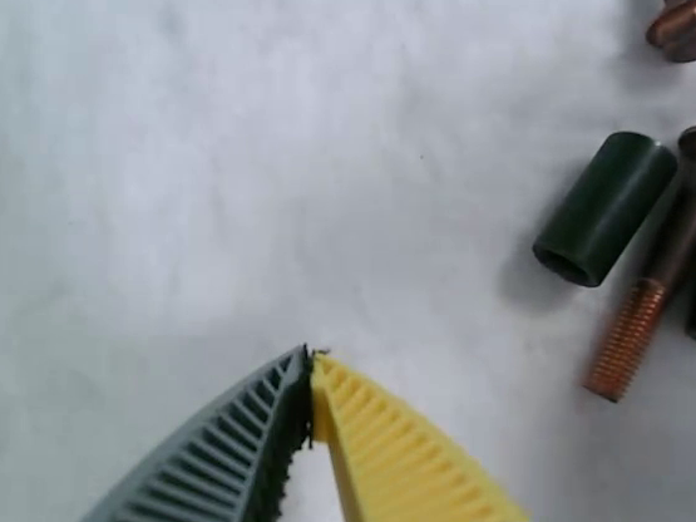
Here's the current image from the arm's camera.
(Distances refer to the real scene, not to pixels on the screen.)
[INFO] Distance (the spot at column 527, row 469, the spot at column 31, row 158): 0.152 metres
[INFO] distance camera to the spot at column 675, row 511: 0.133 metres
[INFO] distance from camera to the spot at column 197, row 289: 0.147 metres
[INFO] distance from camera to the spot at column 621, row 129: 0.150 metres
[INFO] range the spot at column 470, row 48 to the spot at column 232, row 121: 0.067 metres
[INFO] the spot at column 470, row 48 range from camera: 0.155 metres
